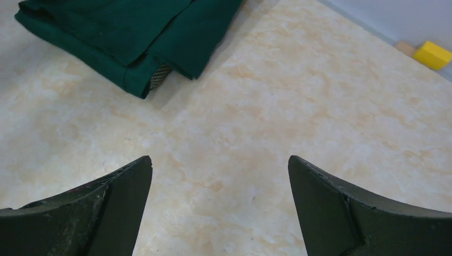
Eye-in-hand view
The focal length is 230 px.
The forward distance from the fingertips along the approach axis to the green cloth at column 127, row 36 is 27 centimetres.
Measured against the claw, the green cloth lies left.
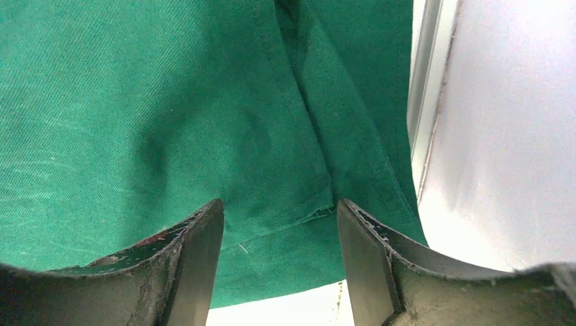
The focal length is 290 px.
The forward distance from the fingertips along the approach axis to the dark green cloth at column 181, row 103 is 2 centimetres.
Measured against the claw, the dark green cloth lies left.
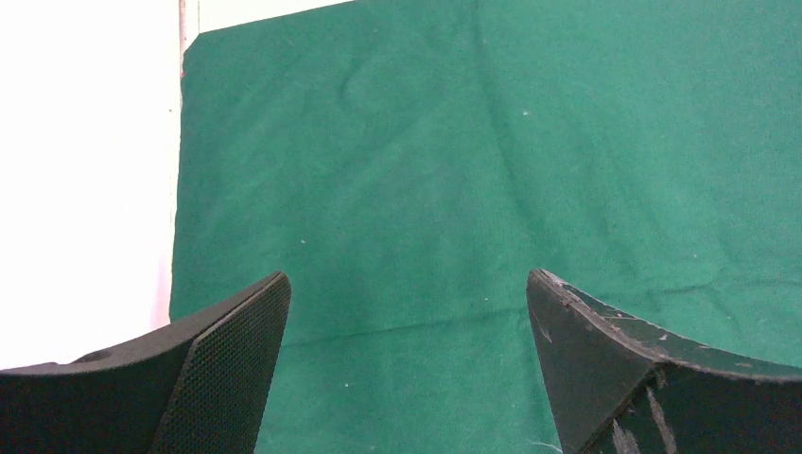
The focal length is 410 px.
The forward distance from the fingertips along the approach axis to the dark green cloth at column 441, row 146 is 19 centimetres.
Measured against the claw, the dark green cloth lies right.
